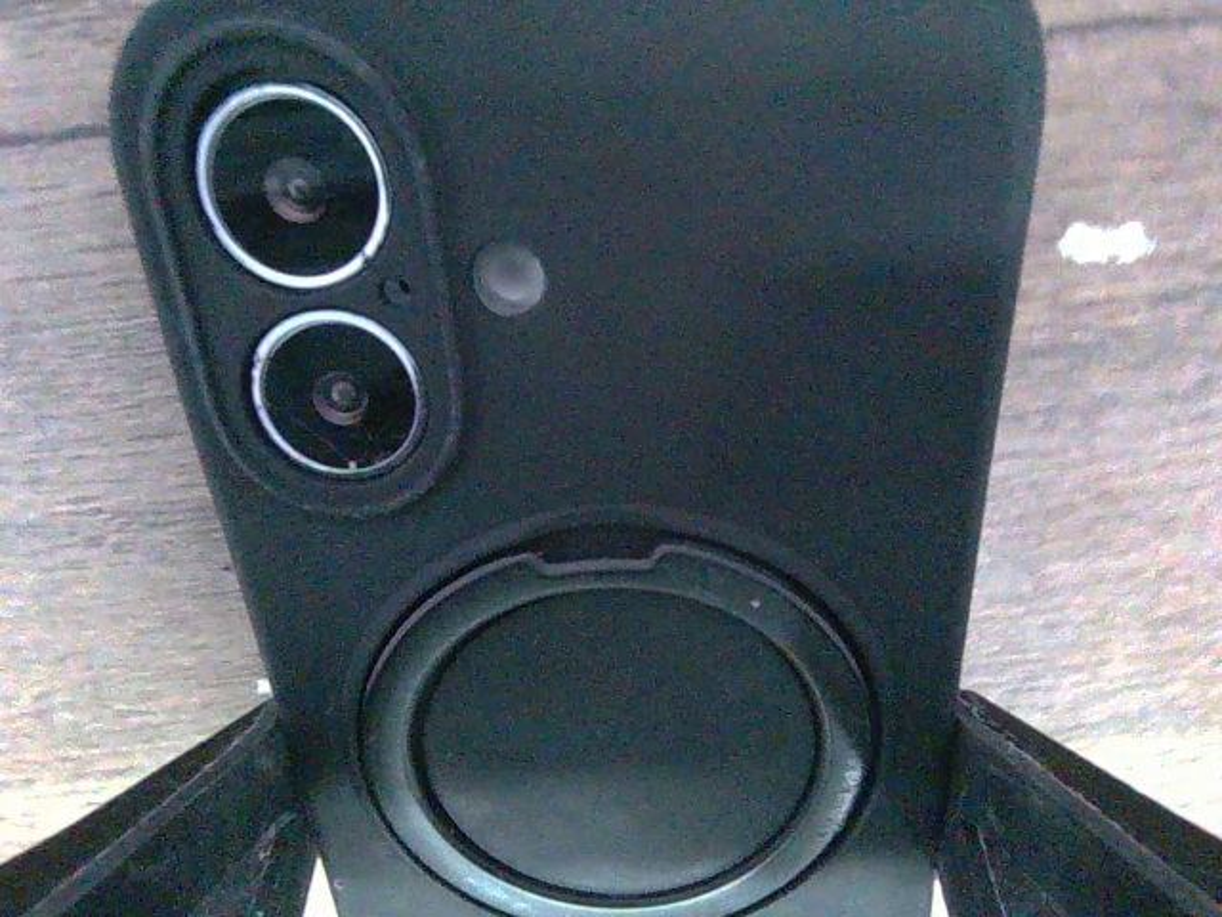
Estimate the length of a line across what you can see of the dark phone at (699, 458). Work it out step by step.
Physical size: about 7.2 cm
Endpoints: (203, 458), (988, 458)
Apparent size = 988 - 203 = 785 px
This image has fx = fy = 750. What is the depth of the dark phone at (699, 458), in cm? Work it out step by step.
Distance from the camera = focal length * physical size / apparent size = 750 * 7.2 / 785 = 6.9 cm
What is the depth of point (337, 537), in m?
0.071
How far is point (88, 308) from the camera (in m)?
0.076
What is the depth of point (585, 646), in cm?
7.4
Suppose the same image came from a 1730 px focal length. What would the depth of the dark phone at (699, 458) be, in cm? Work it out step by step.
Distance from the camera = focal length * physical size / apparent size = 1730 * 7.2 / 785 = 15.9 cm
